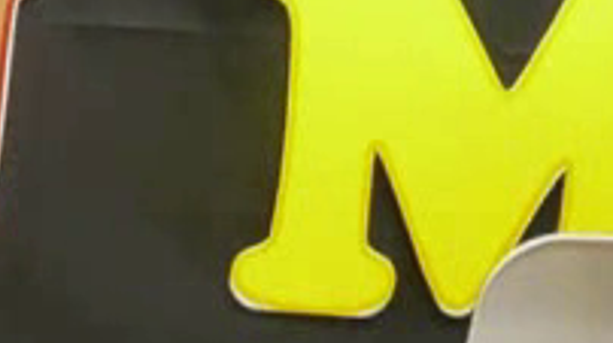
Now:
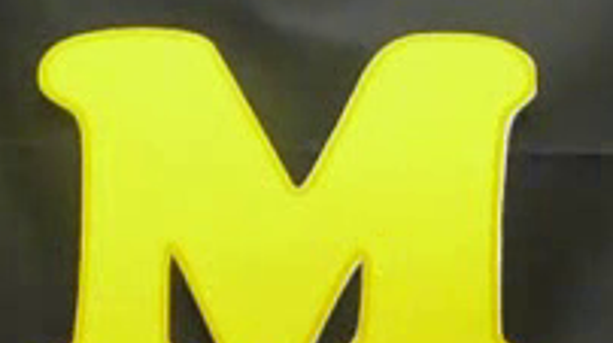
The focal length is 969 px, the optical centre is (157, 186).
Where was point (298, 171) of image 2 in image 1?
[508, 74]
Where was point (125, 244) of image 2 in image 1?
[330, 138]
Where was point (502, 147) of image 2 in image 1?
out of view
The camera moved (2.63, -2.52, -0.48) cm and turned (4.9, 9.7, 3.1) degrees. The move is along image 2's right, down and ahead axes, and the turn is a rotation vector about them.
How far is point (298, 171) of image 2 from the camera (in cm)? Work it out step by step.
In image 1: (508, 74)
Lens distortion: too large to triangulate
Estimated depth ≈ 63.5 cm
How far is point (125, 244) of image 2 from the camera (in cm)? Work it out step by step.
In image 1: (330, 138)
Lens distortion: too large to triangulate
Estimated depth ≈ 62.4 cm
